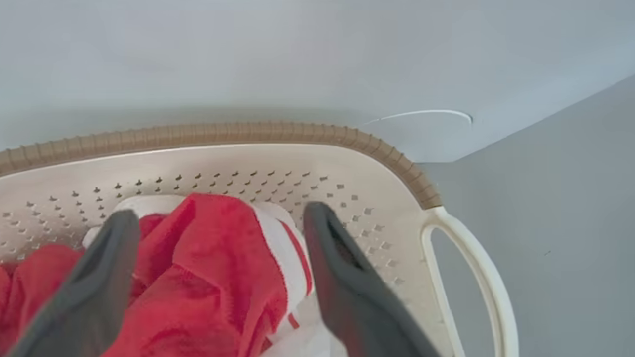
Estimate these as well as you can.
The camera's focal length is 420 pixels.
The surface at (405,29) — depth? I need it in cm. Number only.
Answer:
17.9
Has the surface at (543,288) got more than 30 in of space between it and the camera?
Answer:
no
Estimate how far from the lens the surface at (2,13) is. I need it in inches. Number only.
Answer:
4.4
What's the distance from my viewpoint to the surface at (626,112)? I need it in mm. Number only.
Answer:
560
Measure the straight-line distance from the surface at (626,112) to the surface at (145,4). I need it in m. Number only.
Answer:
0.606
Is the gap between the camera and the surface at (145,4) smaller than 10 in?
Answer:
yes
